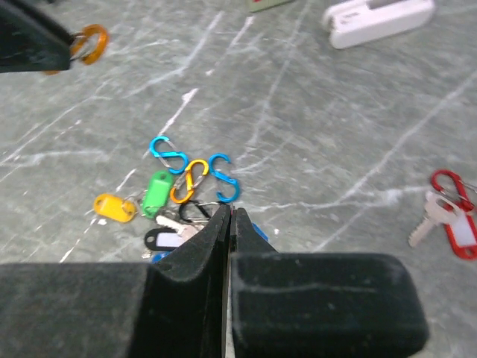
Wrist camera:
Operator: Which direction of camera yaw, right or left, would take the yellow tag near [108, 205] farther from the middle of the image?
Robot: right
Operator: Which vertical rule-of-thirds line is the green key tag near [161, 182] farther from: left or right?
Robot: right
